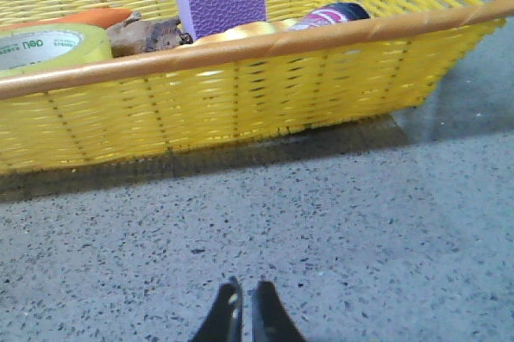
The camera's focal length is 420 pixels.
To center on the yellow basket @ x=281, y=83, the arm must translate right.
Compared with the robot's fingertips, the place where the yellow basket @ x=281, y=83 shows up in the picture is higher.
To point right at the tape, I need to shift 14 cm left and 6 cm up.
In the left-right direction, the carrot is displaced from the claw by 12 cm left.
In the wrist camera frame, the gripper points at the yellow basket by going up.
